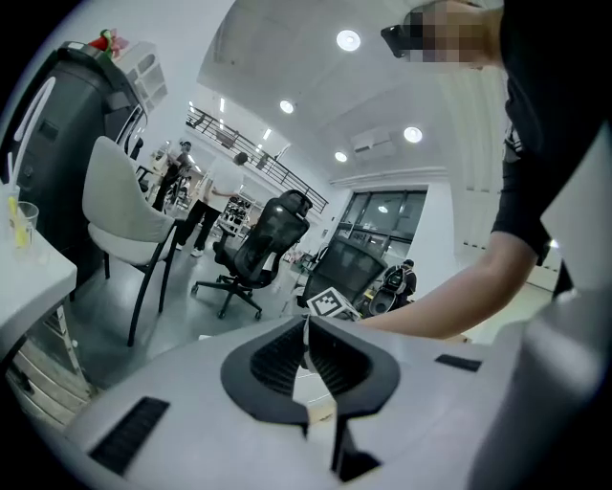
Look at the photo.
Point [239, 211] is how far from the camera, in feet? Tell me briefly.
Estimated at 18.9 feet.
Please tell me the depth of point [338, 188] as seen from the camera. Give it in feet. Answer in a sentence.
It's 24.5 feet away.
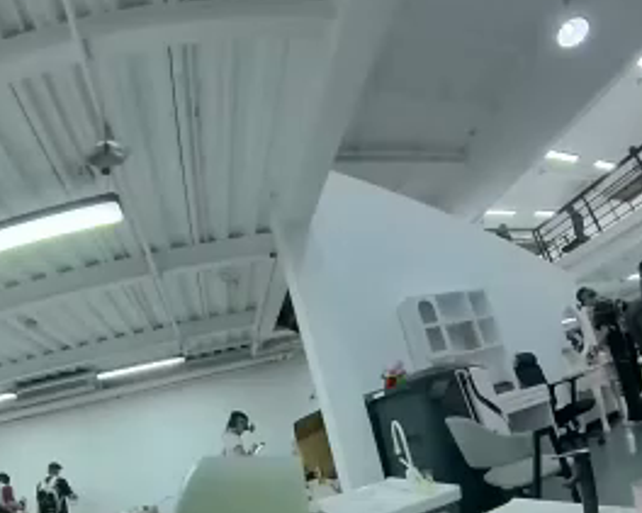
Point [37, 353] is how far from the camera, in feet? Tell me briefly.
Estimated at 12.2 feet.
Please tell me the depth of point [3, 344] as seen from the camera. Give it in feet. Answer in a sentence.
It's 10.6 feet away.
